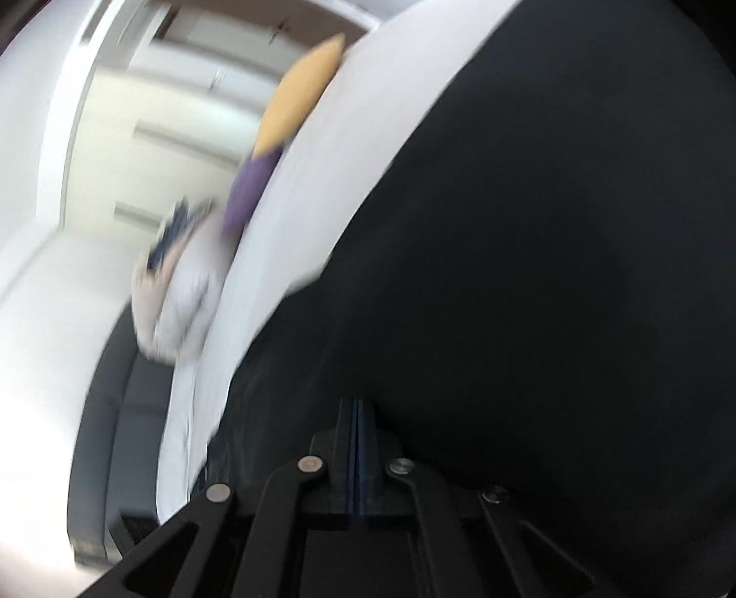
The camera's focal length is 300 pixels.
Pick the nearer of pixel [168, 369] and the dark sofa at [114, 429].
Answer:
The dark sofa at [114, 429].
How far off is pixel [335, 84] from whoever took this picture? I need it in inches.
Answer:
27.2 in.
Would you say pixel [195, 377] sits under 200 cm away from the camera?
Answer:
Yep.
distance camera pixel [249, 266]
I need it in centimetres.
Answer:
73.5 cm.
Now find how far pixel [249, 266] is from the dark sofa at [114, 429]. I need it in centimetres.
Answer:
147.3 cm.
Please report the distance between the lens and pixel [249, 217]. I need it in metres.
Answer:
1.145 m.
